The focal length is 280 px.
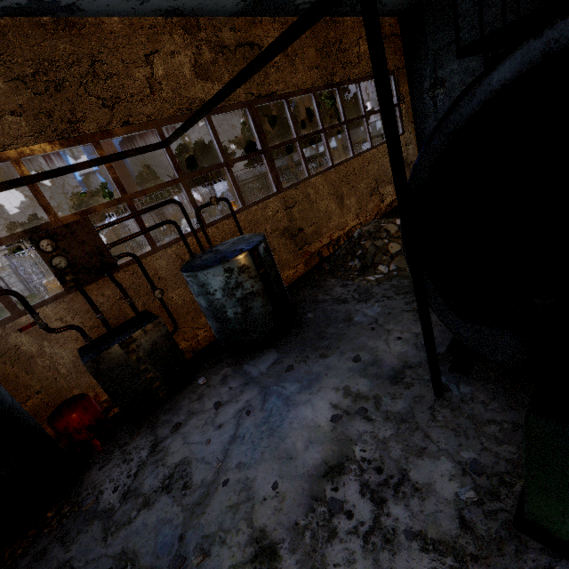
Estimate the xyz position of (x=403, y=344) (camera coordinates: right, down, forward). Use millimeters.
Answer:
(2050, 1037, 4914)

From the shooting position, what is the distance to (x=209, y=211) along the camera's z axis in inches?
1063

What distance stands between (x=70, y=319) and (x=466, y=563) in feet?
21.6

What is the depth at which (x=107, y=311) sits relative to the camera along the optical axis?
5797 mm

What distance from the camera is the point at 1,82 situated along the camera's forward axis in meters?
4.58

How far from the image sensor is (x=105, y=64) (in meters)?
5.45

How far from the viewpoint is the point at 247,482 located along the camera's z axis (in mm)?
3684

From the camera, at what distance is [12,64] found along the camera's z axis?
15.3 feet

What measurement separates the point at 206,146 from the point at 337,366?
3648 centimetres

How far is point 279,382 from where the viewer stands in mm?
5129

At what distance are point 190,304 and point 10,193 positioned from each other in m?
97.3

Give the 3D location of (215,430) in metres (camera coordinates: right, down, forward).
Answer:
(-1.12, 2.39, 4.64)

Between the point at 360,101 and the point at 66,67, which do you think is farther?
the point at 360,101

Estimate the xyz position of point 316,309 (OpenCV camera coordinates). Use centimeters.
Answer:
(79, 62, 696)

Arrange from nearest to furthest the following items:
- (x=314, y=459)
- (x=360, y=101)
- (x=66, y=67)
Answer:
(x=314, y=459) < (x=66, y=67) < (x=360, y=101)

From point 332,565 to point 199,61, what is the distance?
29.8ft

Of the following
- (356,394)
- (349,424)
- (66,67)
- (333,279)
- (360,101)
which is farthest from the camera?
(360,101)

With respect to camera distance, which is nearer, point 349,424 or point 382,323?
point 349,424

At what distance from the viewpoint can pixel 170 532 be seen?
346 cm

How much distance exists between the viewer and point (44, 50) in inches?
192

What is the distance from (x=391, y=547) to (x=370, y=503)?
394mm

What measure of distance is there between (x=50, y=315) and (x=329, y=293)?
19.5ft

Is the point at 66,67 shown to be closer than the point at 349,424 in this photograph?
No
